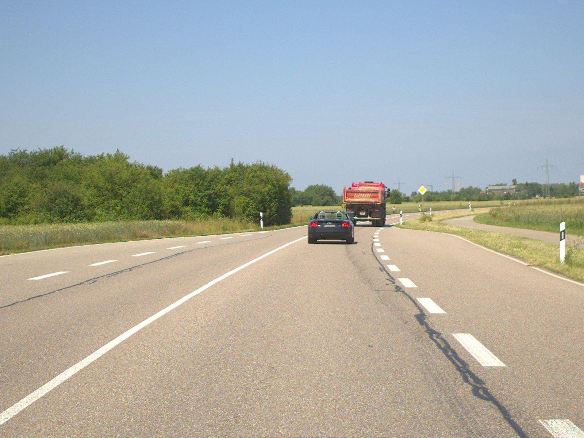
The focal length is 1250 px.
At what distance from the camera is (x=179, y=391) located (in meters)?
10.2

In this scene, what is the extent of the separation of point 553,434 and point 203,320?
8508mm

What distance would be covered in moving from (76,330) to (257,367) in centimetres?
404

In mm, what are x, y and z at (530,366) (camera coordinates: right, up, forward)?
(2298, -1415, 12036)

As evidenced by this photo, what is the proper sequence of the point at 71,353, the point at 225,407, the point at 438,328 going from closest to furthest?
1. the point at 225,407
2. the point at 71,353
3. the point at 438,328

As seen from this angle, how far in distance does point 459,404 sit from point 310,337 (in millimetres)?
4895

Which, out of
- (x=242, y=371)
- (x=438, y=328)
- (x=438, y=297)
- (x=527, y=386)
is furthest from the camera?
(x=438, y=297)

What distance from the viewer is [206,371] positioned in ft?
37.6

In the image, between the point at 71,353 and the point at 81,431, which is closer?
the point at 81,431

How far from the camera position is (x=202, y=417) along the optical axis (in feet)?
29.9

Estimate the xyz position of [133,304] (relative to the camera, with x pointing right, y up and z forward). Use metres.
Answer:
(-2.44, -1.30, 19.26)

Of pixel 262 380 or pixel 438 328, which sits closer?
pixel 262 380

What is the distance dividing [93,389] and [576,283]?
17.4m

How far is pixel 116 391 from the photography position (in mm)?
10187

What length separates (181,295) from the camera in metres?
21.2

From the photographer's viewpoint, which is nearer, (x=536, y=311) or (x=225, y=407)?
(x=225, y=407)

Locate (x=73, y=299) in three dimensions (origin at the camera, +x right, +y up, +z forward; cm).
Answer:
(-347, -127, 1991)

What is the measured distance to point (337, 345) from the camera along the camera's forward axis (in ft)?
44.7

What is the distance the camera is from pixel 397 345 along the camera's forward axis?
13.8m

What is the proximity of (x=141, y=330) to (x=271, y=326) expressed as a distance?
1746 mm

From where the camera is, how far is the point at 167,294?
21120 mm

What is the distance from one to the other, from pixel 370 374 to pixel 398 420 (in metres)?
2.34

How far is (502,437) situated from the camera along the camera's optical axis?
8.44 m
